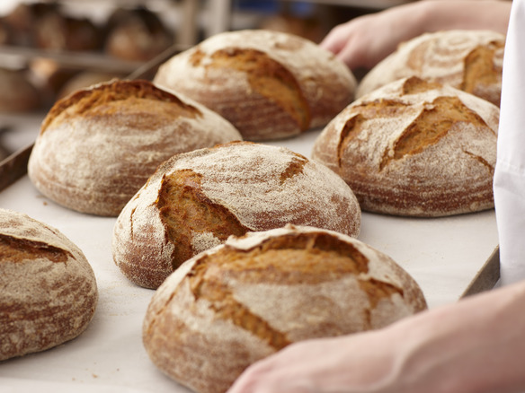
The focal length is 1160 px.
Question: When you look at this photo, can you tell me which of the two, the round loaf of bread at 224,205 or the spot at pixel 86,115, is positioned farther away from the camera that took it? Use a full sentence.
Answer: Of the two, the round loaf of bread at 224,205 and the spot at pixel 86,115, the farther is the spot at pixel 86,115.

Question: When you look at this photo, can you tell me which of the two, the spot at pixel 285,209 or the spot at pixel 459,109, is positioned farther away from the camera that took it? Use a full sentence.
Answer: Of the two, the spot at pixel 285,209 and the spot at pixel 459,109, the farther is the spot at pixel 459,109.

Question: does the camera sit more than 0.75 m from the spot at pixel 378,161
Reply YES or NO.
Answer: YES

